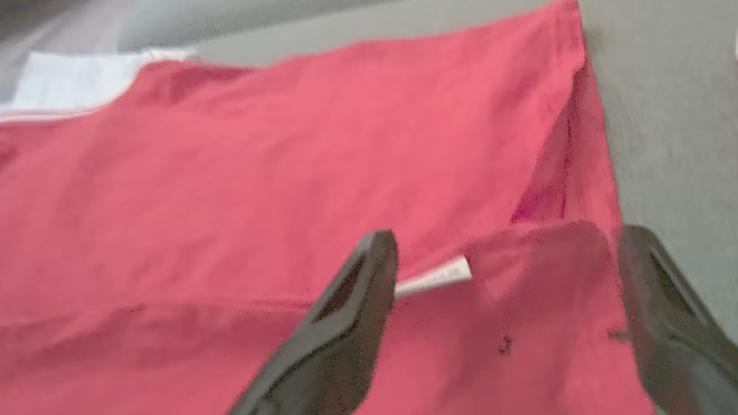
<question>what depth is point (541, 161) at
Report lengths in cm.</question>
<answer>About 20.5cm</answer>
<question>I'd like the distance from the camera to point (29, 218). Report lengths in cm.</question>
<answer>About 31.9cm</answer>
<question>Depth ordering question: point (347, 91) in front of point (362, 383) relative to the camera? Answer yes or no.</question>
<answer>No</answer>
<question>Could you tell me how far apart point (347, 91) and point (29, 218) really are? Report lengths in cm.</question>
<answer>About 17.1cm</answer>
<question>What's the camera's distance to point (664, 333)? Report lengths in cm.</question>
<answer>About 7.4cm</answer>
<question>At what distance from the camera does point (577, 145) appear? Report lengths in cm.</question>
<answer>About 22.2cm</answer>
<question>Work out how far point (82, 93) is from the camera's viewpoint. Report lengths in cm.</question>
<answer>About 42.4cm</answer>
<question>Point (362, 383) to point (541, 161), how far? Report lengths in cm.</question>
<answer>About 14.0cm</answer>
